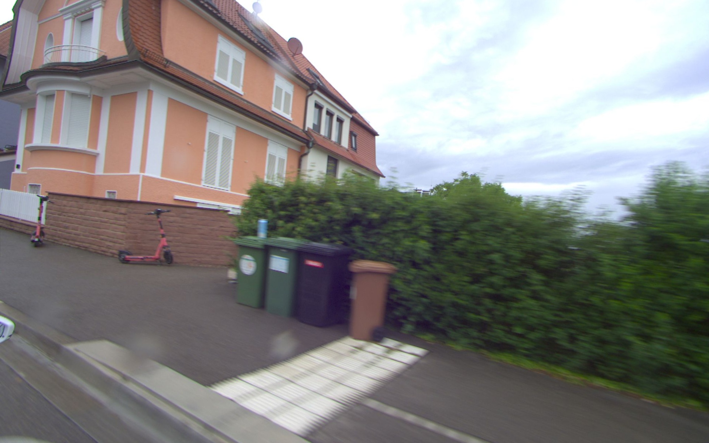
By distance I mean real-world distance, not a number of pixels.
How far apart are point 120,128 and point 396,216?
39.0ft

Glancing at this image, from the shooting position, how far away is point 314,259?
187 inches

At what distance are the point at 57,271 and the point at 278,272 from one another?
15.0 ft

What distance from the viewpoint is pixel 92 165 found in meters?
12.9

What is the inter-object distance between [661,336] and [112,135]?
50.1ft

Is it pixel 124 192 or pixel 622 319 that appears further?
pixel 124 192

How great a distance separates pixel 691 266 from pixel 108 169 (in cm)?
1523

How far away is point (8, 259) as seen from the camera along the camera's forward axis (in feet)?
23.8

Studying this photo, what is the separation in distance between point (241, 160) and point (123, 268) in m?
8.75

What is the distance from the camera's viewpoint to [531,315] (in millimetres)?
4440

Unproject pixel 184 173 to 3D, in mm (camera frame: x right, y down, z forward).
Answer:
(-6202, -2004, 13158)

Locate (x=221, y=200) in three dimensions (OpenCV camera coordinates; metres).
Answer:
(-5.40, -1.19, 14.64)

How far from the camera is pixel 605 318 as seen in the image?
4131 mm

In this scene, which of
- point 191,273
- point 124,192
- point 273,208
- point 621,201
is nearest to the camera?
point 621,201

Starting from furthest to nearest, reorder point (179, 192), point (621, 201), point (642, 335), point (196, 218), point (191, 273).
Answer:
point (179, 192) → point (196, 218) → point (191, 273) → point (621, 201) → point (642, 335)

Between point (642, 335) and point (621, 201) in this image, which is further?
point (621, 201)

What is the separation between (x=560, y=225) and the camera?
184 inches

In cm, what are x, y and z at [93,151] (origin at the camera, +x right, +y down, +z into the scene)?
(-923, -272, 1284)

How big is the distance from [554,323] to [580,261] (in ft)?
2.54

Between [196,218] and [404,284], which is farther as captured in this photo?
[196,218]

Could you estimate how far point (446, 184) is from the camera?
28.7 m

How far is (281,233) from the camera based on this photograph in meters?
5.84

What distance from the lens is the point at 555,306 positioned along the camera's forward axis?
14.4 feet
